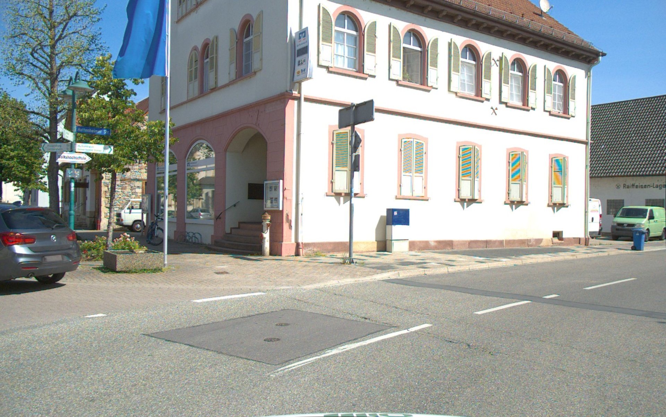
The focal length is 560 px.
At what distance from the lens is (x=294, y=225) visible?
1670 cm

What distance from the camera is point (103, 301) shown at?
30.0ft

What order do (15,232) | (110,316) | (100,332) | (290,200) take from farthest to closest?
(290,200) > (15,232) > (110,316) > (100,332)

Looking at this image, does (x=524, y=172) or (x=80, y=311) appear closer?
(x=80, y=311)

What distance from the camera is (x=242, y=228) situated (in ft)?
64.4

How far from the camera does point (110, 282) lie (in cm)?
1119

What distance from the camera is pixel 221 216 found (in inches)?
794

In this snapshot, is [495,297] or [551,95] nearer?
[495,297]

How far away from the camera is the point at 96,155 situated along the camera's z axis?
525 inches

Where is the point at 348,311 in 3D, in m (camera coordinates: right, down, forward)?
(0.15, 1.56, 8.60)

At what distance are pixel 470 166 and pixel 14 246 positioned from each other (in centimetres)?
1575

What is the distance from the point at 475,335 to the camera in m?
7.17

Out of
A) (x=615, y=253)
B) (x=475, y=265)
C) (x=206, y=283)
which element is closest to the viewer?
(x=206, y=283)

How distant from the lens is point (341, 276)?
41.8 feet

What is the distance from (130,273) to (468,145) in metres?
13.4

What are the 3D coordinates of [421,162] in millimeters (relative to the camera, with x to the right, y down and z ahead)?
(2905, -1423, 19601)

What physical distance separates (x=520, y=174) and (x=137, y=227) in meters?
22.4

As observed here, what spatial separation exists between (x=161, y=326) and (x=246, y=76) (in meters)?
13.1

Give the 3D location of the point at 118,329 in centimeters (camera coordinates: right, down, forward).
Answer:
(-273, 147, 695)

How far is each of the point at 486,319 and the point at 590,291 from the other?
434 centimetres

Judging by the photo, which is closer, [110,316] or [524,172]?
[110,316]

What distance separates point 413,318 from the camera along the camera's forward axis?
8.32 m

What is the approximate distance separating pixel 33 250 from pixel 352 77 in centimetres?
1142
